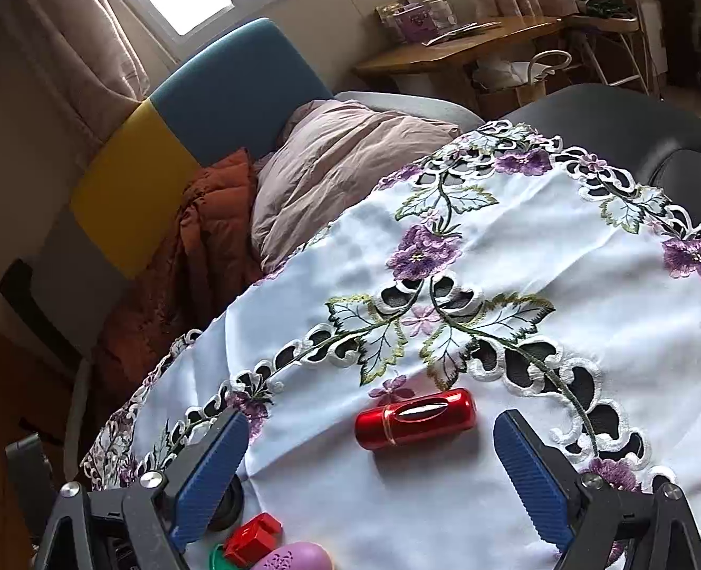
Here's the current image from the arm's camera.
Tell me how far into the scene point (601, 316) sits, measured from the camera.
I'd say 0.161 metres.
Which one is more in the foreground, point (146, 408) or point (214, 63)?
Looks like point (146, 408).
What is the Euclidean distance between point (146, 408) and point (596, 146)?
My estimate is 0.636 metres.
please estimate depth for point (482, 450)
I'd estimate 0.156 metres.
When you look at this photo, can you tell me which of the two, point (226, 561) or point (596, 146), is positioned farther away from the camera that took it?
Looks like point (596, 146).
